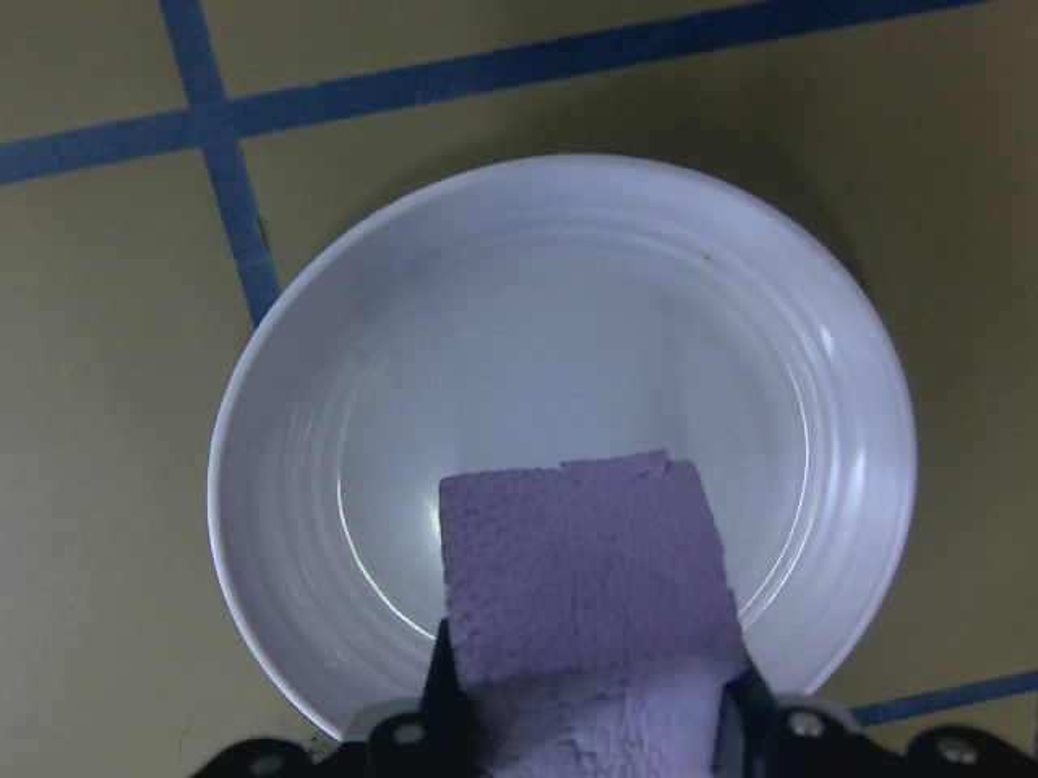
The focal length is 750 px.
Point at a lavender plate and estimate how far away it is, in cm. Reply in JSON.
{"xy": [536, 292], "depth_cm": 21.3}
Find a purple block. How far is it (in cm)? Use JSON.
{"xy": [586, 569], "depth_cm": 13.9}
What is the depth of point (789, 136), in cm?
21.0
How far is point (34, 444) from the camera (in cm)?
22.0
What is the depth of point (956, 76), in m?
0.21
